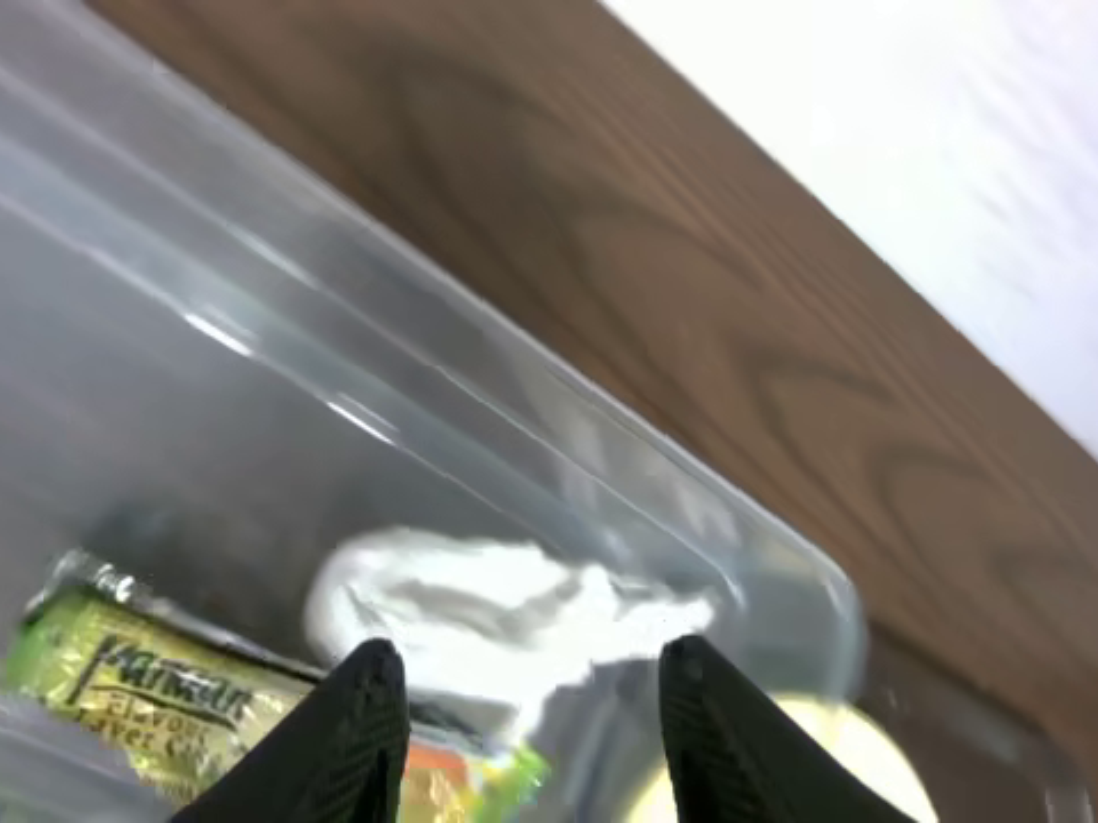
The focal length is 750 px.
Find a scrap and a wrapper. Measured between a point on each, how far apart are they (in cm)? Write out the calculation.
Scrap: at (472, 600), depth ≈ 21.9 cm
Wrapper: at (179, 682), depth ≈ 19.1 cm
Offset in the image plane ≈ 7.5 cm
Depth offset = 21.9 − 19.1 = 2.8 cm
Distance = √(offset in the image plane² + depth offset²) = √(7.5² + 2.8²) = 8.0 cm
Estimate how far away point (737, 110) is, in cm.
33.3
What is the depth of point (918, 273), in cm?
37.3
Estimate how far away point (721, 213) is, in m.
0.334
